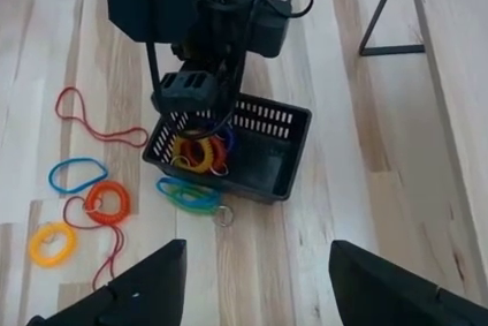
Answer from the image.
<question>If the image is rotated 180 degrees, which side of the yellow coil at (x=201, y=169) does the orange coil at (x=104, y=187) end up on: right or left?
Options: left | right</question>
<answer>right</answer>
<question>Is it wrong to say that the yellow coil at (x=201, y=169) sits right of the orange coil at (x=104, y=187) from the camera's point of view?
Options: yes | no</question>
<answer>no</answer>
